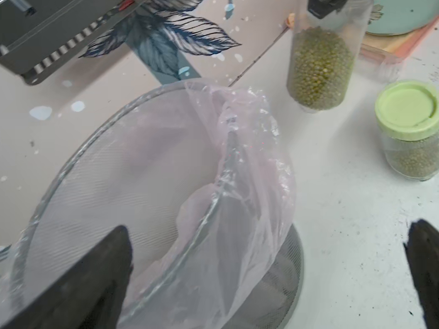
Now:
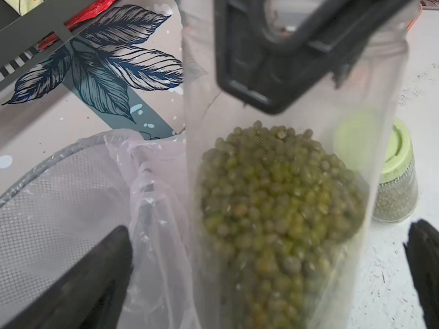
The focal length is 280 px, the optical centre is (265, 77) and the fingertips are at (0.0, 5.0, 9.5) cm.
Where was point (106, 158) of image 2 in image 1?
[183, 101]
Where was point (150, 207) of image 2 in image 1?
[235, 133]
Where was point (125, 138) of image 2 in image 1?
[205, 84]
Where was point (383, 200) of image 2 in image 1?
[411, 159]
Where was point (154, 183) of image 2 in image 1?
[236, 117]
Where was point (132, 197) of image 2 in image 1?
[218, 127]
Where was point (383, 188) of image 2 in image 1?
[414, 146]
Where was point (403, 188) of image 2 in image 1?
[432, 148]
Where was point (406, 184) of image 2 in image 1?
[435, 145]
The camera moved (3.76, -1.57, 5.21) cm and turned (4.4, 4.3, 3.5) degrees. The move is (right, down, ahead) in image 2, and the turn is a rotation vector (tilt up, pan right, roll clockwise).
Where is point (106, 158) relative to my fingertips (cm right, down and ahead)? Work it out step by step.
Same point in image 1: (183, 101)
Lens distortion: small
With the camera's turn undone = (183, 101) rotated by (-4.4, -4.3, -3.5) degrees = (161, 130)
Disparity in x = 161 - 106 = 55 px
Pixels from centre = 161 - 265 = -104 px
Depth = (focal length * move right - pixels from centre * move ahead) / disparity = (280 * 3.76 - (-104) * 5.21) / 55 = (1052.8 - (-541.84)) / 55 = 1594.64 / 55 = 29.0 cm
Right of the camera ≈ -16.5 cm
Down from the camera ≈ 7.8 cm
Offset = (right, down, depth) - fingertips = (-16.5, 7.8, 29.0) - (0.0, 5.0, 9.5) = (-16.5, 2.8, 19.5) cm
If I closed now, would that point be between the fingertips? no
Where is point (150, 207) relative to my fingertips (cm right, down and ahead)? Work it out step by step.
Same point in image 1: (235, 133)
Lens distortion: small
With the camera's turn undone = (235, 133) rotated by (-4.4, -4.3, -3.5) degrees = (217, 159)
Disparity in x = 217 - 150 = 67 px
Pixels from centre = 217 - 265 = -48 px
Depth = (focal length * move right - pixels from centre * move ahead) / disparity = (280 * 3.76 - (-48) * 5.21) / 67 = (1052.8 - (-250.08)) / 67 = 1302.88 / 67 = 19.4 cm
Right of the camera ≈ -8.0 cm
Down from the camera ≈ 8.4 cm
Offset = (right, down, depth) - fingertips = (-8.0, 8.4, 19.4) - (0.0, 5.0, 9.5) = (-8.0, 3.4, 9.9) cm
If I closed now, would that point be between the fingertips? no
